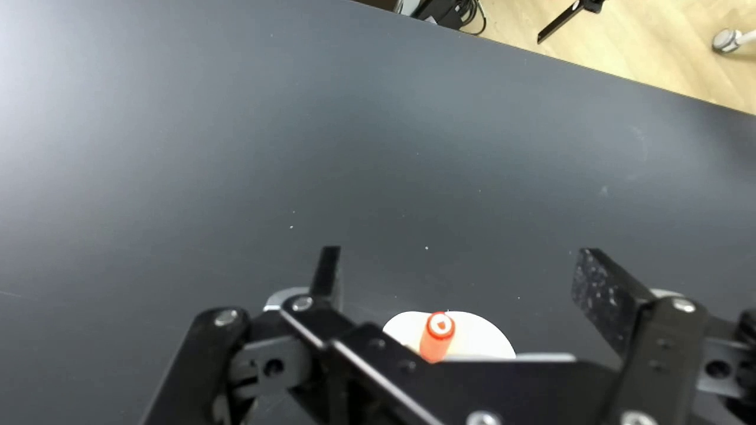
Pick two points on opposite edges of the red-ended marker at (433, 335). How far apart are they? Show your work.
Physical span ≈ 1.7 cm
Edge pixels: (422, 332), (450, 341)
Apparent span = √((450 − 422)² + (341 − 332)²) = 29 px
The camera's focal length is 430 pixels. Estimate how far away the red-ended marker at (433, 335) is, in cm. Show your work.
Depth = focal length × physical span ÷ apparent span = 430 × 1.7 ÷ 29 = 25.2 cm
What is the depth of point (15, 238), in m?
0.329
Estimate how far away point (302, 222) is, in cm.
37.0
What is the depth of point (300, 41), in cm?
38.2
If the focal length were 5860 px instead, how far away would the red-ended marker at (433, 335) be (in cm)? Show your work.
Depth = focal length × physical span ÷ apparent span = 5860 × 1.7 ÷ 29 = 343.5 cm
